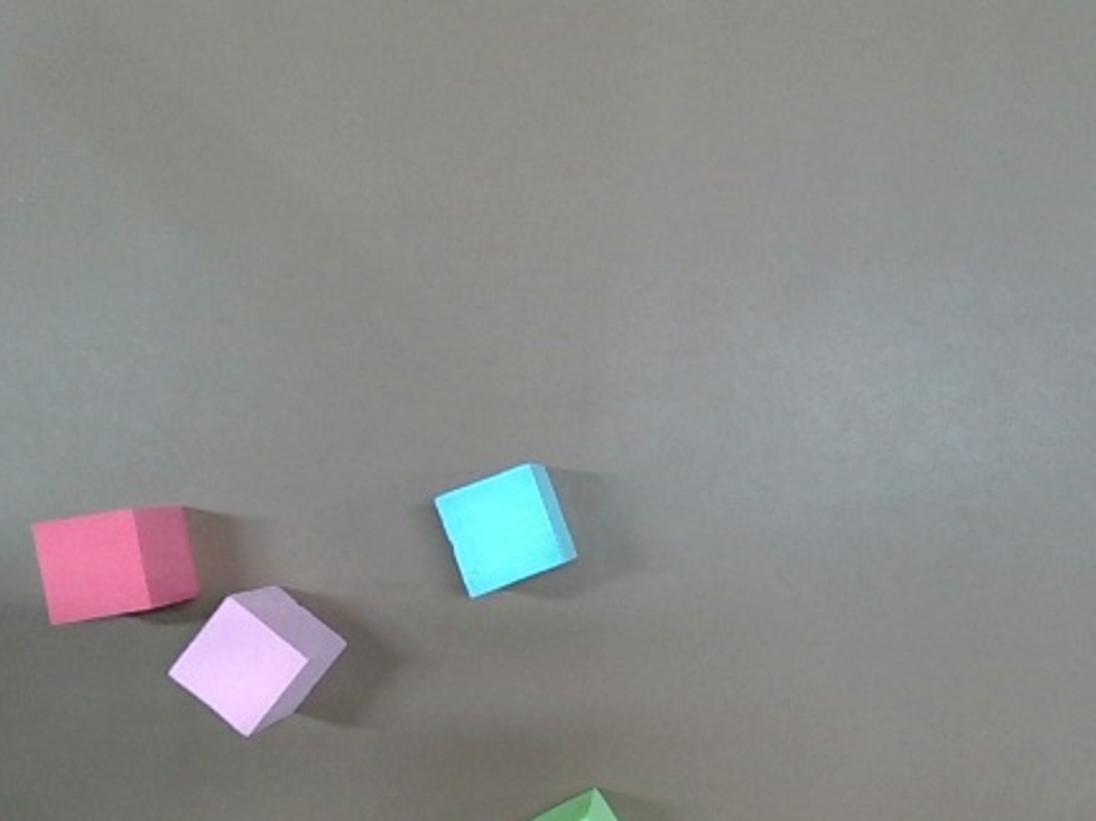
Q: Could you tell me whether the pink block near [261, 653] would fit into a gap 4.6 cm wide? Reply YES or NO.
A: NO
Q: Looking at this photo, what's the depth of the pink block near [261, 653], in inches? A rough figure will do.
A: 22 in
